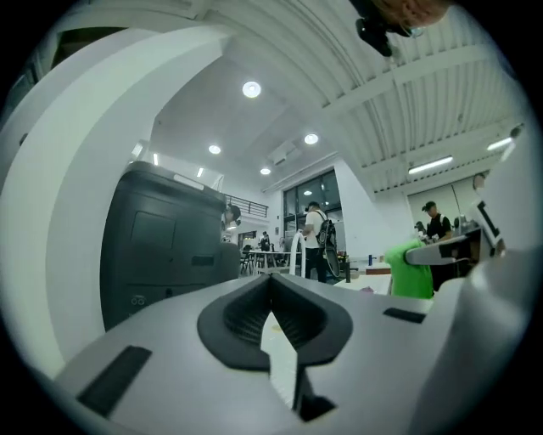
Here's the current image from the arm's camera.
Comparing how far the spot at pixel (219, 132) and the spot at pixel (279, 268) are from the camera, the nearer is the spot at pixel (279, 268).
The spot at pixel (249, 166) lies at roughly 5.98 m from the camera.
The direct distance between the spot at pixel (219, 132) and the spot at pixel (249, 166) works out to 2.19 m.
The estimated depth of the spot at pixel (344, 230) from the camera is 4.35 m.
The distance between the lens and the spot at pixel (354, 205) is 4.04 m.
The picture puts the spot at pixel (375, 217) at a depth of 3.46 m.
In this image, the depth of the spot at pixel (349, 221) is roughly 4.09 m.
